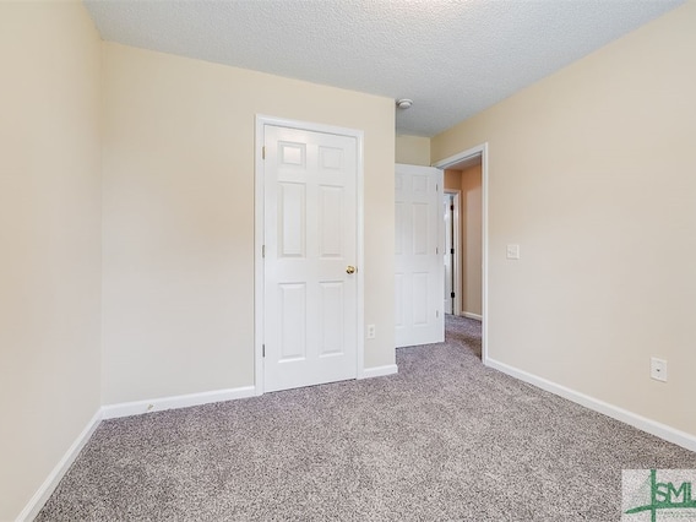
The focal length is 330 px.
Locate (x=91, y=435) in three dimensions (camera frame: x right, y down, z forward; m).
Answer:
(-1.44, 0.98, 1.87)

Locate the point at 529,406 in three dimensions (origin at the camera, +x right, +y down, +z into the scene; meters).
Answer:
(1.22, 0.97, 2.16)

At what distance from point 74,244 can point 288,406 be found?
5.07ft

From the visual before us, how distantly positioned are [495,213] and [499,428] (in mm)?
1796

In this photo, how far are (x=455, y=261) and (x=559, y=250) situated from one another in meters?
2.90

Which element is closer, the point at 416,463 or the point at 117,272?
the point at 416,463

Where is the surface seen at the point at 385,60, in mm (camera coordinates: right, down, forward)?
(260, -1375, 2224)

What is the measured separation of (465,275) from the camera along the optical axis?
17.1ft

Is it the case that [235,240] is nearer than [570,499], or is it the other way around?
[570,499]

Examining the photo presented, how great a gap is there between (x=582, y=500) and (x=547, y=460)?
27 cm

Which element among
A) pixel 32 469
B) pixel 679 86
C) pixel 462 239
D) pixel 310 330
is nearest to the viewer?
pixel 32 469

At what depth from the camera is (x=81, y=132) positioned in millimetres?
1767

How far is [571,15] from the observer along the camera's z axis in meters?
1.76

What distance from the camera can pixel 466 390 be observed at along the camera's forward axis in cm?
242

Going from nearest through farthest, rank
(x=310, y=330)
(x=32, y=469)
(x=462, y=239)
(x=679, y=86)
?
(x=32, y=469) → (x=679, y=86) → (x=310, y=330) → (x=462, y=239)

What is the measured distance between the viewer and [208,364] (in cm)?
228

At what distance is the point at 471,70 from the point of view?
234cm

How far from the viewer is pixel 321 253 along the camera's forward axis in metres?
2.58

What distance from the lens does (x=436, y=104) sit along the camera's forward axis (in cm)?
291

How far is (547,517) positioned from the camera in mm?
1220

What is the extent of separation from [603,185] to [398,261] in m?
1.94

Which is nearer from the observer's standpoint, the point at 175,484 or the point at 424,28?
the point at 175,484

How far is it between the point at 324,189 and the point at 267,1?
1.19 metres
